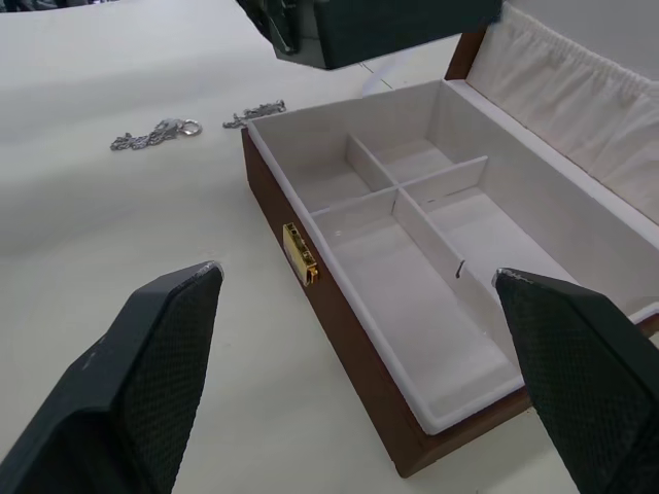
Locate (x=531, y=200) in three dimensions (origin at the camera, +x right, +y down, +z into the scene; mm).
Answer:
(139, -31, 272)

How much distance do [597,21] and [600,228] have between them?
0.13 metres

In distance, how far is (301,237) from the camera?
22.1 centimetres

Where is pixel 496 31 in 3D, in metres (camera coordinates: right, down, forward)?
(0.127, -0.162, 0.299)

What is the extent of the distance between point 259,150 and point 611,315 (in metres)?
0.23

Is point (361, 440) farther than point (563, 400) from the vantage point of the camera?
Yes

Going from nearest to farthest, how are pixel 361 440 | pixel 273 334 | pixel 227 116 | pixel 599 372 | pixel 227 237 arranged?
pixel 599 372 → pixel 361 440 → pixel 273 334 → pixel 227 237 → pixel 227 116

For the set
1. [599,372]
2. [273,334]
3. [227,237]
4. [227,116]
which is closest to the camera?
[599,372]

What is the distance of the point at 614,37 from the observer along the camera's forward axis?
0.23 metres

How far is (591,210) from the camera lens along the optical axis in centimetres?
23.7

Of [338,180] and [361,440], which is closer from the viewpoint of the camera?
[361,440]

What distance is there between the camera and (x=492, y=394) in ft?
0.53

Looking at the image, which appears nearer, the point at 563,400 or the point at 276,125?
the point at 563,400

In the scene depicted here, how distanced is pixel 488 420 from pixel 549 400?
9.9 centimetres

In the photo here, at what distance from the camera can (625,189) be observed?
24.1 cm

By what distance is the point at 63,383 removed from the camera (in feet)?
0.19

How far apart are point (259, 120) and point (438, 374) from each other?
19.8 centimetres

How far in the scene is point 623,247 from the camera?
0.741ft

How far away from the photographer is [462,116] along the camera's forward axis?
311 mm

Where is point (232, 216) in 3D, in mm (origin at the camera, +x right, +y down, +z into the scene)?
(-70, -21, 294)

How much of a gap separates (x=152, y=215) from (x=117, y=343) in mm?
249

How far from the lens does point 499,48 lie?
29.9 cm

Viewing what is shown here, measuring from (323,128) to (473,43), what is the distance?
13.7 centimetres
